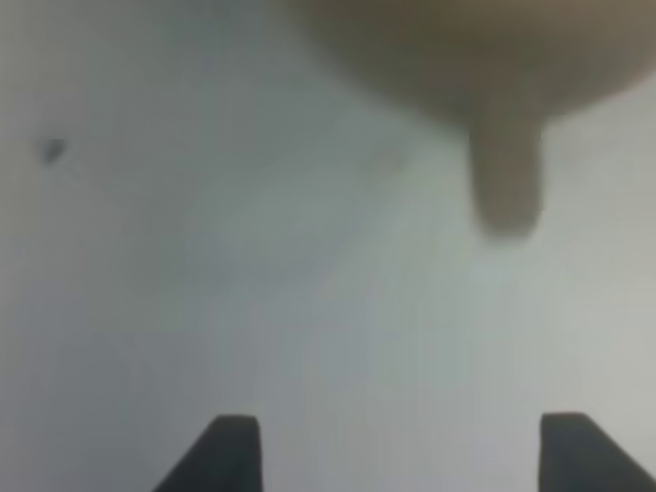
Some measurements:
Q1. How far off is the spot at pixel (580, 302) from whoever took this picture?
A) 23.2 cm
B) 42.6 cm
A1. A) 23.2 cm

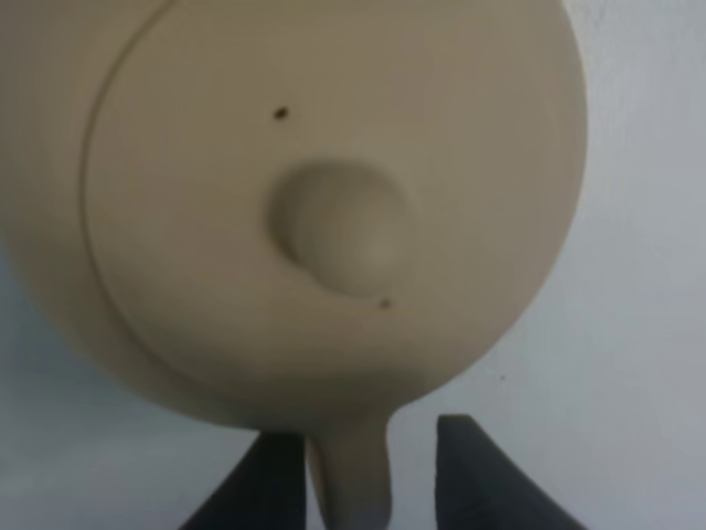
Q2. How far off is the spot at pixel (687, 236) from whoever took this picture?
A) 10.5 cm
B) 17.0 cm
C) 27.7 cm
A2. B) 17.0 cm

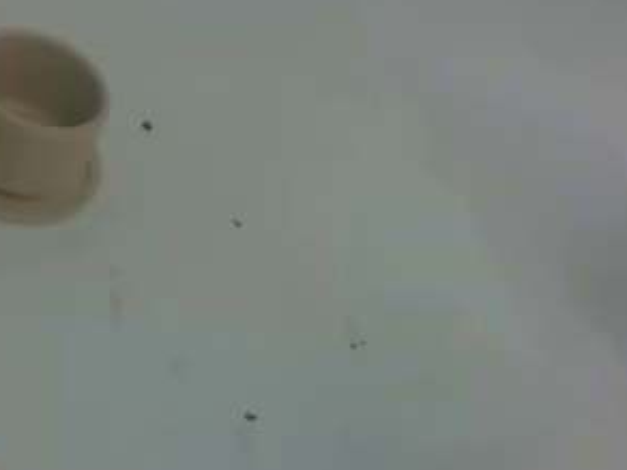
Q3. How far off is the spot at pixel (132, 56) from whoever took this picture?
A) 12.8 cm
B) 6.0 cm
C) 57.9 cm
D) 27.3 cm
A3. C) 57.9 cm

